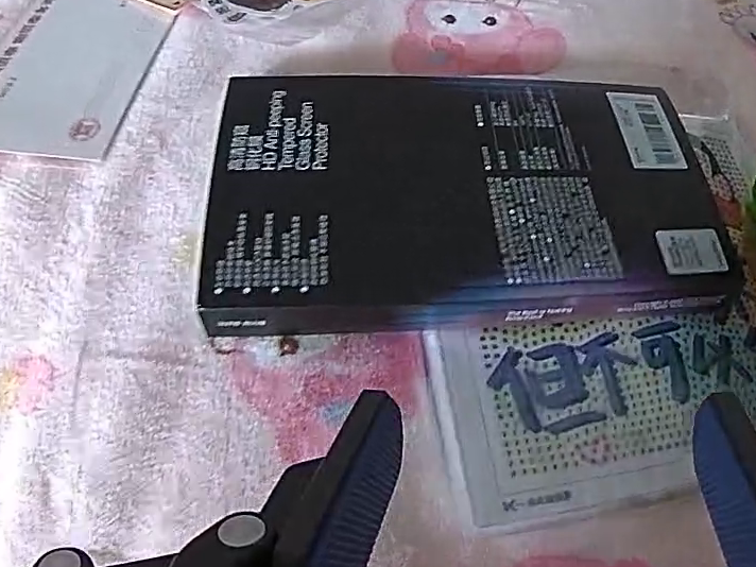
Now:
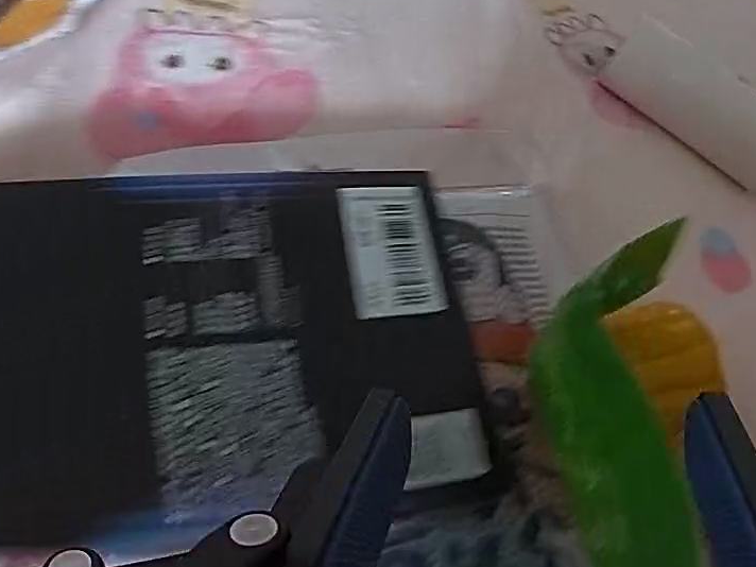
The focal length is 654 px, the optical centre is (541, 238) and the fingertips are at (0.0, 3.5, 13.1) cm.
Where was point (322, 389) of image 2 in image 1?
[610, 208]
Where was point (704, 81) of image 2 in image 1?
out of view
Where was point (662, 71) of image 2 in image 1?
out of view
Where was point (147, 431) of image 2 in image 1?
[490, 225]
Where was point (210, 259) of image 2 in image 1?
[522, 126]
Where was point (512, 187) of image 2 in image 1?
[713, 114]
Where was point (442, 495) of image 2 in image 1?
[698, 283]
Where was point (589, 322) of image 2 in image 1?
out of view
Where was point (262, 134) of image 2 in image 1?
[528, 69]
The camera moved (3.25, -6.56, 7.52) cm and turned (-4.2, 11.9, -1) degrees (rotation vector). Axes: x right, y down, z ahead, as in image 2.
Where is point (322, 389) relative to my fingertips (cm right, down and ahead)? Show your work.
Match in image 1: (610, 208)
Lens distortion: large, but it mostly cancels out here
Corrected for the turn = (610, 208) rotated by (4.2, -11.9, 1) degrees = (475, 160)
Parallax in y = 160 − 389 = -229 px
Pixels from centre = 160 − 238 = -78 px
Depth = (focal length × move down − pixels from centre × move ahead) ÷ parallax = (654 × (-6.56) − (-78) × 7.52) ÷ (-229) = (-4290.24 − (-586.56)) ÷ (-229) = -3703.68 ÷ (-229) = 16.2 cm
Right of the camera ≈ -5.8 cm
Down from the camera ≈ 4.0 cm
From the fingertips = (right, down, depth) − fingertips = (-5.8, 4.0, 16.2) − (0.0, 3.5, 13.1) = (-5.8, 0.5, 3.1) cm
Is that point where the fingertips would close? no
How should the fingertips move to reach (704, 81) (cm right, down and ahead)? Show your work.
Match in image 1: out of view, so can't triangulate
Depth by eye ≈ 30.0 cm
Right of the camera ≈ 7.8 cm
Down from the camera ≈ -7.5 cm
From the fingertips = (right, down, depth) − fingertips = (7.8, -7.5, 30.0) − (0.0, 3.5, 13.1) = (7.8, -11.0, 16.9) cm
Is that point where the fingertips would close? no
